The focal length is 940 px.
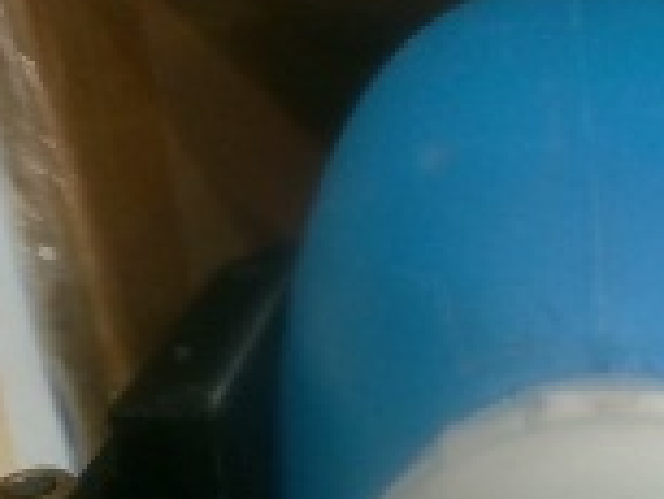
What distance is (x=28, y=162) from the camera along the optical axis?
9.6cm

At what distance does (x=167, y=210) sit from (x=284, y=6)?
6.2 cm

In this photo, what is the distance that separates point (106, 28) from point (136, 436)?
5.4 centimetres

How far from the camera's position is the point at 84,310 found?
0.319ft

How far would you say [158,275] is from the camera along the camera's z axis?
10.3 cm

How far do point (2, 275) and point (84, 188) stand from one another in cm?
20.5

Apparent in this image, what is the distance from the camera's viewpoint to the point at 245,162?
0.476 ft

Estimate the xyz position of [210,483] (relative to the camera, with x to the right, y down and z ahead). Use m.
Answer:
(-0.009, 0.018, 0.075)

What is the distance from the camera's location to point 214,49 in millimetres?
140

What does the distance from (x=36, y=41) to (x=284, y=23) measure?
0.247 feet

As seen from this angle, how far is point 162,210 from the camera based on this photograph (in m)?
0.114

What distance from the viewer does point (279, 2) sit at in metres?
0.160

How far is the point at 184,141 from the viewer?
12.5 cm

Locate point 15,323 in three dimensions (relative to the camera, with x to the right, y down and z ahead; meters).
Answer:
(-0.091, 0.022, 0.292)
